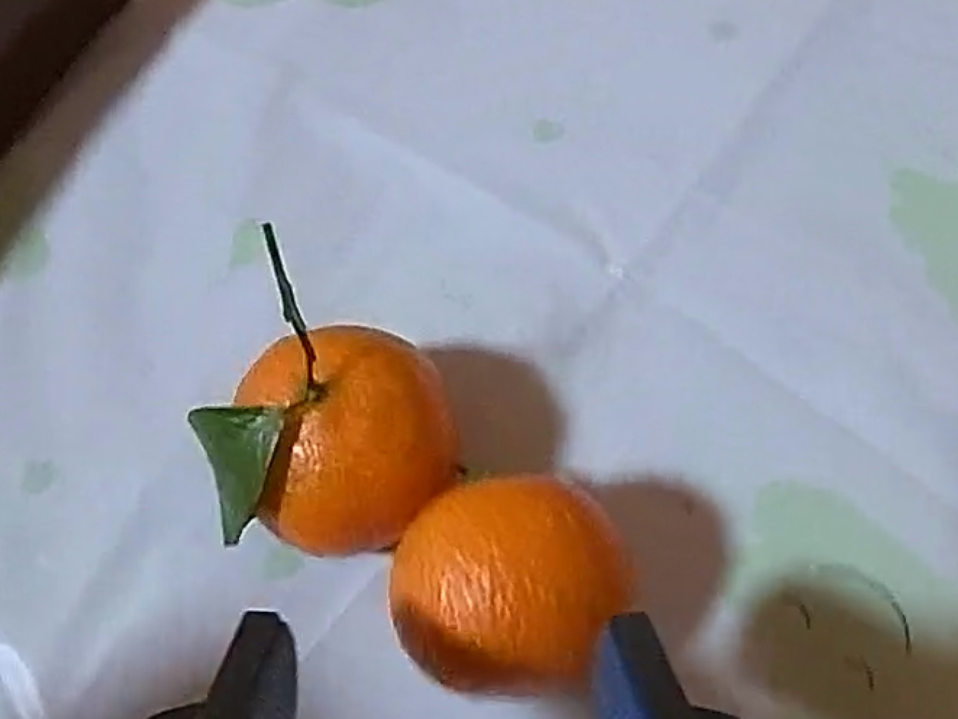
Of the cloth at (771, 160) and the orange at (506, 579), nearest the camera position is the orange.
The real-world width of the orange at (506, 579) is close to 0.038 m.
